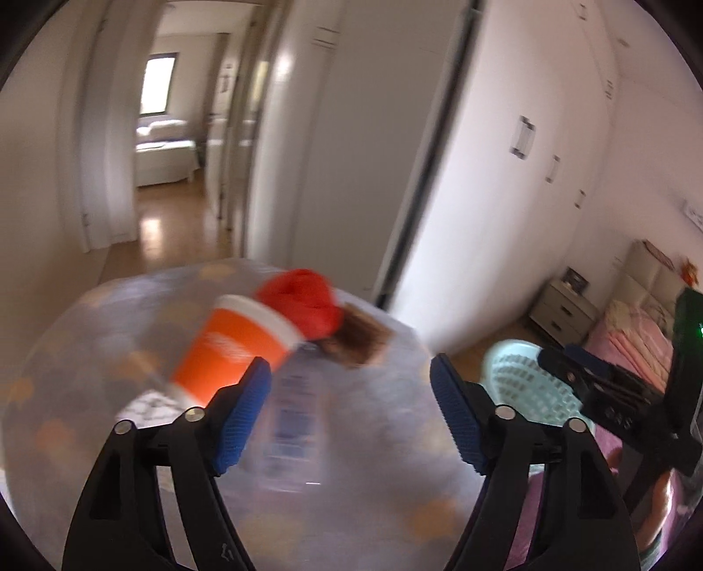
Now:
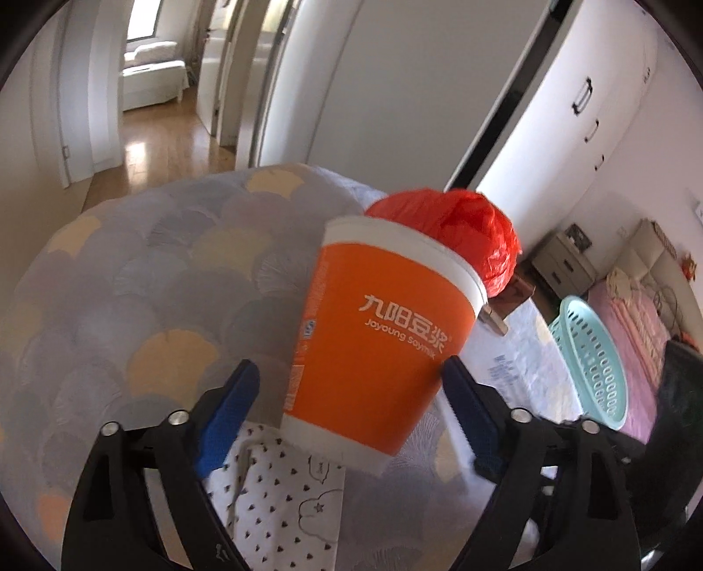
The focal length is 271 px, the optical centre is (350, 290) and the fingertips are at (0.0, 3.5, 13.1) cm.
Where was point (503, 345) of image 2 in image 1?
[367, 383]
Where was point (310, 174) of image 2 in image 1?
[241, 264]
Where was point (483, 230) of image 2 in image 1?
[298, 297]
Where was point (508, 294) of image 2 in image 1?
[365, 340]
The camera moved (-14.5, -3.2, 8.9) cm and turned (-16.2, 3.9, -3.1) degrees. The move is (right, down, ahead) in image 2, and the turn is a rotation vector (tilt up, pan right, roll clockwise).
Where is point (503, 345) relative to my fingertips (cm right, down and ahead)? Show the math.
Same point in image 1: (367, 383)
Lens distortion: too large to triangulate
Estimated depth ≈ 21.8 cm
Right of the camera ≈ 14.1 cm
Down from the camera ≈ 5.1 cm
Offset = (right, down, depth) - fingertips = (14.1, 5.1, 21.8) - (0.0, 3.5, 13.1) = (14.1, 1.6, 8.7) cm
Between the fingers? no
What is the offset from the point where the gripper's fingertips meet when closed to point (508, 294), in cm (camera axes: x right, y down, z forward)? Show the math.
Same point in image 1: (365, 340)
Lens distortion: too large to triangulate
Estimated depth ≈ 21.1 cm
Right of the camera ≈ 14.0 cm
Down from the camera ≈ 0.4 cm
Offset = (right, down, depth) - fingertips = (14.0, 0.4, 21.1) - (0.0, 3.5, 13.1) = (14.0, -3.1, 8.0) cm
Between the fingers? no
